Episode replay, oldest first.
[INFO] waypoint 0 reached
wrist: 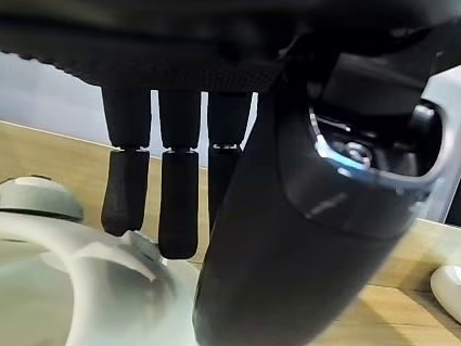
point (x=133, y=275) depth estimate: 12.4 centimeters
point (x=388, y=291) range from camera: 45.0 centimeters
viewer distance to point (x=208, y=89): 7.4 centimeters
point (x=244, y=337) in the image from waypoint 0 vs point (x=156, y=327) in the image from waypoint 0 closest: point (x=244, y=337) in the image from waypoint 0
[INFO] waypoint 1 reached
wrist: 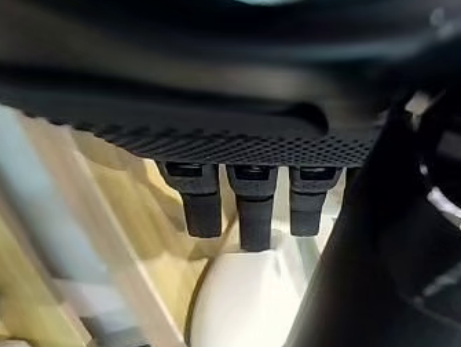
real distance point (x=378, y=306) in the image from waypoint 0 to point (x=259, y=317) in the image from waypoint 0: 38.5 centimeters
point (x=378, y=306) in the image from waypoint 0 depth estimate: 40.0 centimeters
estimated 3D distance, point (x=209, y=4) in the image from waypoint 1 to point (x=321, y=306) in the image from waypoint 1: 4.4 centimeters
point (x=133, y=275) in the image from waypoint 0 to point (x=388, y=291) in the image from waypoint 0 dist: 42.3 centimeters
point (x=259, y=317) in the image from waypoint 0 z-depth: 7.5 centimeters
